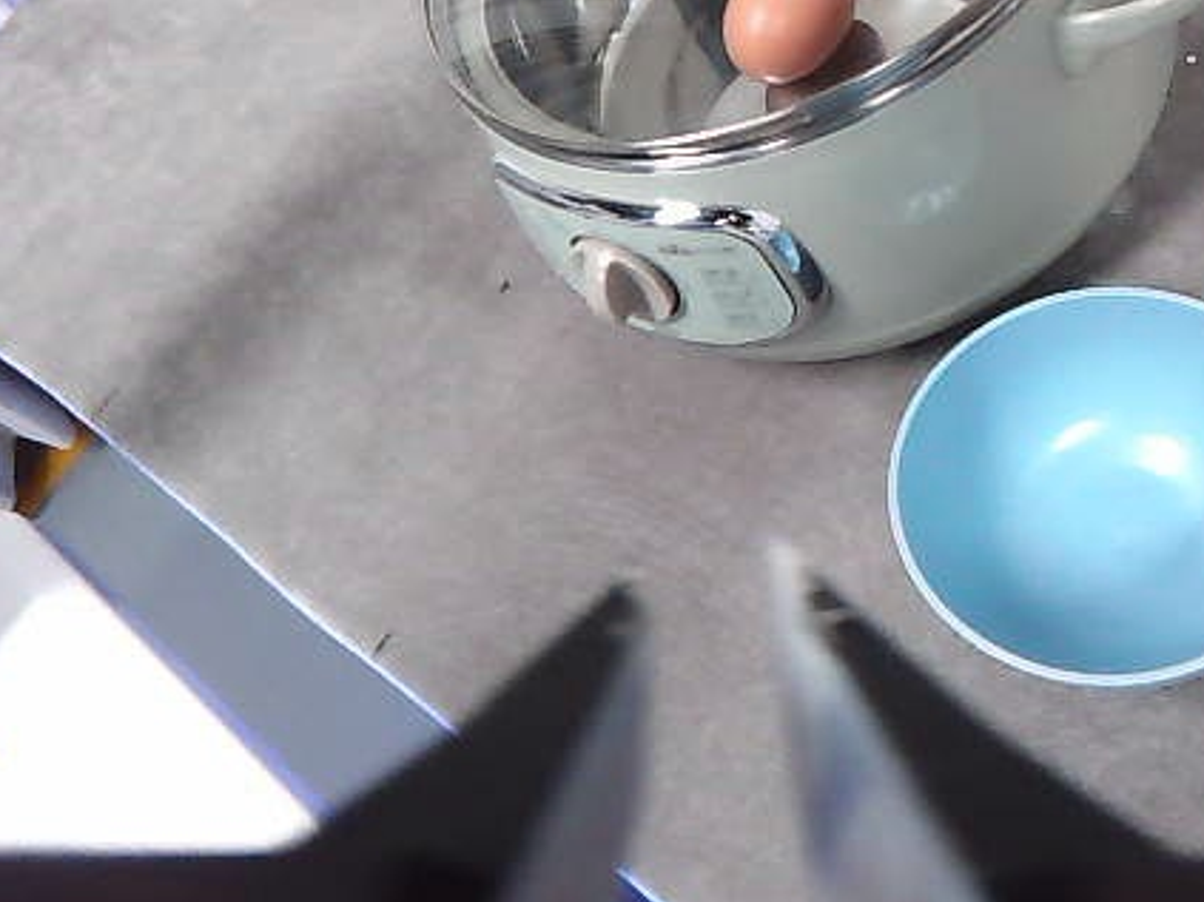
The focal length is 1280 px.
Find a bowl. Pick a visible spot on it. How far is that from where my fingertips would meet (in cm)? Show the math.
Where the fingertips would meet: pixel (721, 605), depth ≈ 13.4 cm
Bowl: pixel (1114, 473), depth ≈ 40.4 cm
Ahead = object depth − fingertip depth = 40.4 − 13.4 = 27.0 cm
Right of the fingertips ≈ 12.3 cm
Down from the fingertips ≈ 1.1 cm
Distance = √(ahead² + right² + down²) = √(27.0² + 12.3² + 1.1²) = 29.7 cm
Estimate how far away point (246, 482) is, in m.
0.547
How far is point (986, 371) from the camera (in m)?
0.397
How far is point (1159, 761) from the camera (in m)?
0.368
